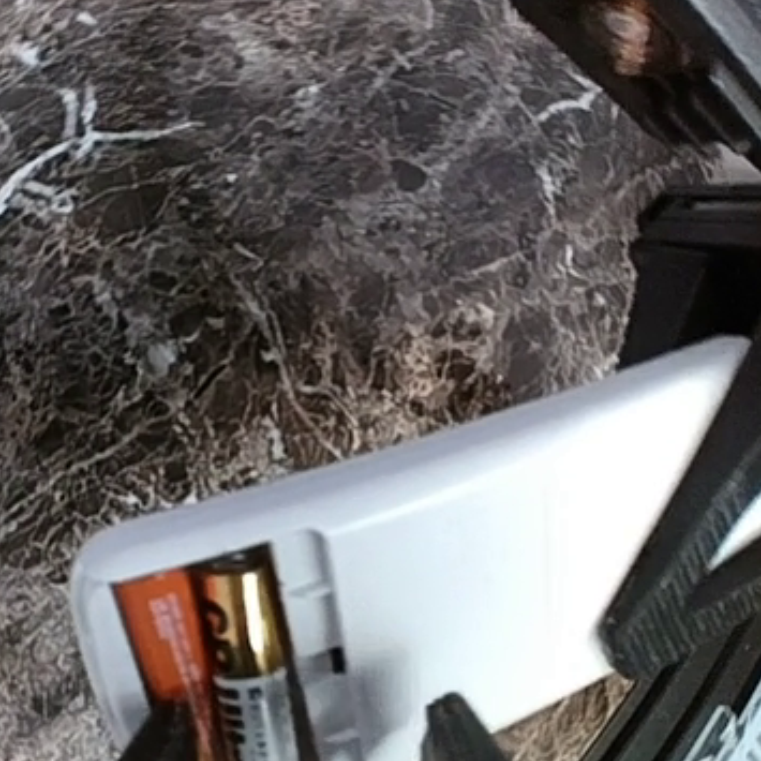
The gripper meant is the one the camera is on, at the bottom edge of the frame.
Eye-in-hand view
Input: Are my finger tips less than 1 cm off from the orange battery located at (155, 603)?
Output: no
